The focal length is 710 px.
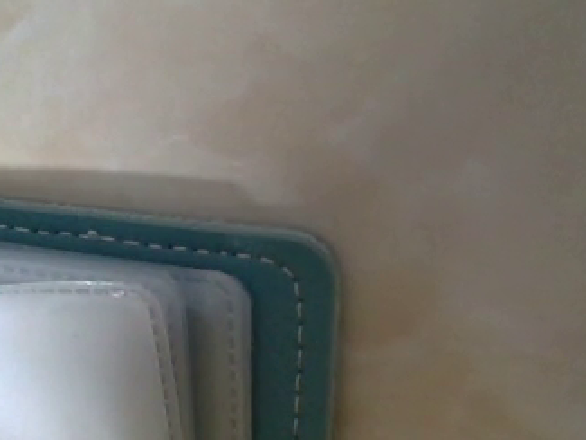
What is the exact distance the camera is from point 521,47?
2.62 inches

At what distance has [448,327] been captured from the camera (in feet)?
0.25

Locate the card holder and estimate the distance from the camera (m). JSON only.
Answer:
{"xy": [294, 408], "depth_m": 0.079}

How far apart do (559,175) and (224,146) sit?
0.110 feet

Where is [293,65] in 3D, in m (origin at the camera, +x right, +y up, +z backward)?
(0.000, 0.015, -0.073)

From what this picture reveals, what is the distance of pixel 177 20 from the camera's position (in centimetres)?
7.5

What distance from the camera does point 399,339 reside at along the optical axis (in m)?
0.08

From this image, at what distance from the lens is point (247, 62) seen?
74 millimetres

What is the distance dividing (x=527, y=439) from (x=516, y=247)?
22 millimetres

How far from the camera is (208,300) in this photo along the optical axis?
0.08 metres

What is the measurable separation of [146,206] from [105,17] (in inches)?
0.82

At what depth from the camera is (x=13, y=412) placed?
82 millimetres

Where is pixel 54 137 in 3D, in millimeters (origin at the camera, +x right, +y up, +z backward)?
(-28, 10, -83)

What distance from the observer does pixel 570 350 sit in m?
0.07

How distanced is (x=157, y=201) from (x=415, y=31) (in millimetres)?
33
